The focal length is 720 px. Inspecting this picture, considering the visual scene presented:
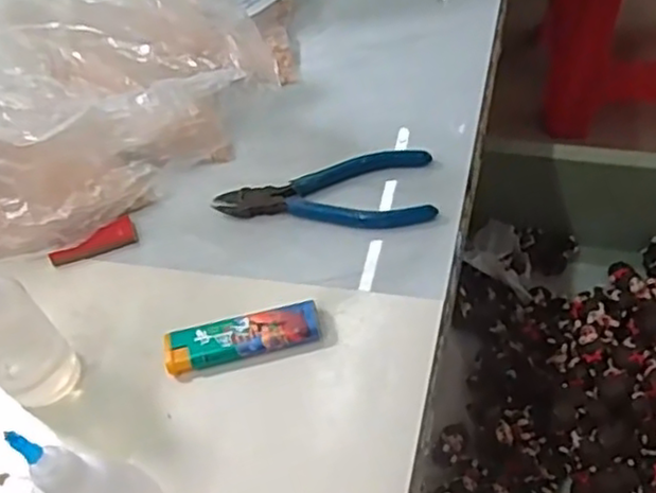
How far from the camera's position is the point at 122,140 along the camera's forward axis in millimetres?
343

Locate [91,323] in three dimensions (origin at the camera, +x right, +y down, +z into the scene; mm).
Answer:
(-127, 42, 391)

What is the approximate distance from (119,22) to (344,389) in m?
0.229

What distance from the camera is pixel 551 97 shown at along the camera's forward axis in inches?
62.51

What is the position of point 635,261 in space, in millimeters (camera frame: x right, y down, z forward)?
(307, 15, 701)

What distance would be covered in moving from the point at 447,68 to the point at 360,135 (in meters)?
0.085

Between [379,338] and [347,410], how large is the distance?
0.043 m

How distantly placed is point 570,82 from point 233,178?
4.083 feet

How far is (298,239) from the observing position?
0.409 metres

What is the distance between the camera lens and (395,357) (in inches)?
13.91

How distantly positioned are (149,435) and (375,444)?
0.355ft

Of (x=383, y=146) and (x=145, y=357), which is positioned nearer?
(x=145, y=357)

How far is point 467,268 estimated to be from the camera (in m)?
0.702

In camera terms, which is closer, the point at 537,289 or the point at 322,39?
the point at 322,39

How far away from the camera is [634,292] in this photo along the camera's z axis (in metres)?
0.649

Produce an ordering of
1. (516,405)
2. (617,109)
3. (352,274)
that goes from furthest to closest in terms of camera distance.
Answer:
(617,109)
(516,405)
(352,274)

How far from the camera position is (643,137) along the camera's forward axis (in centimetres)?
145.8

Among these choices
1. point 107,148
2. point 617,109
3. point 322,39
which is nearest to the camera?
point 107,148

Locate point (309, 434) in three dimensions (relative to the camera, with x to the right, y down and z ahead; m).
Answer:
(-0.008, 0.088, 0.330)

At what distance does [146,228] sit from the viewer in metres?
0.430

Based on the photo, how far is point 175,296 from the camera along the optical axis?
1.286 ft

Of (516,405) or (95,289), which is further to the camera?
(516,405)
